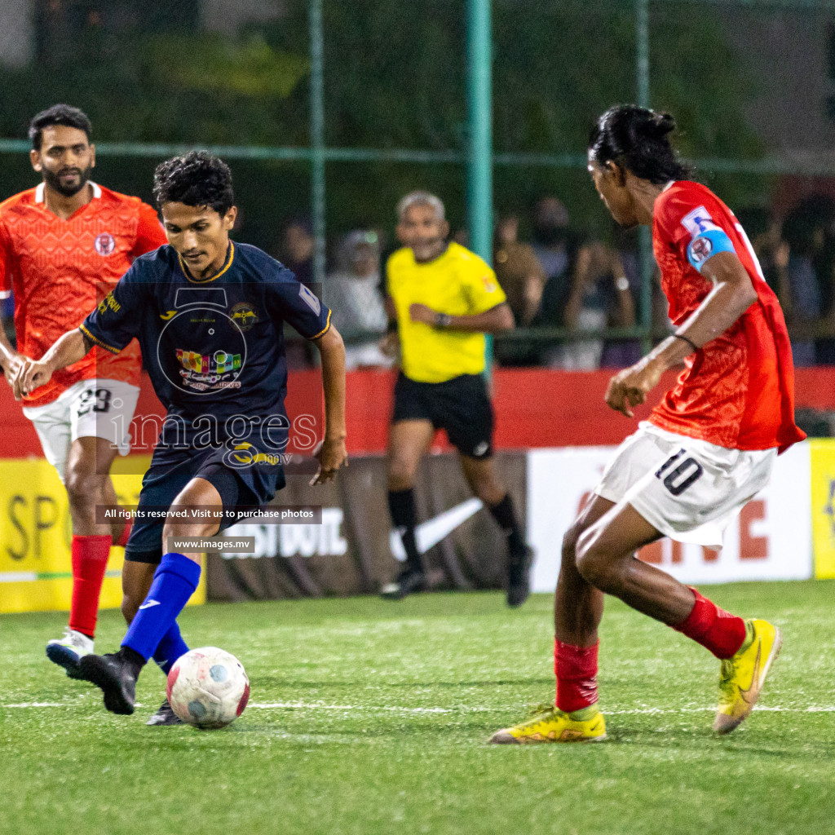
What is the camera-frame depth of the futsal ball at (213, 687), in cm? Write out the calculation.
Edge pixels: (166, 689), (249, 689)
Actual size parallel to the image plane ≈ 24.9 cm
Size in pixels = 249 - 166 = 83 px
Focal length ≈ 3250 px
Depth = focal length × actual size / size in pixels = 3250 × 24.9 / 83 = 975.0 cm
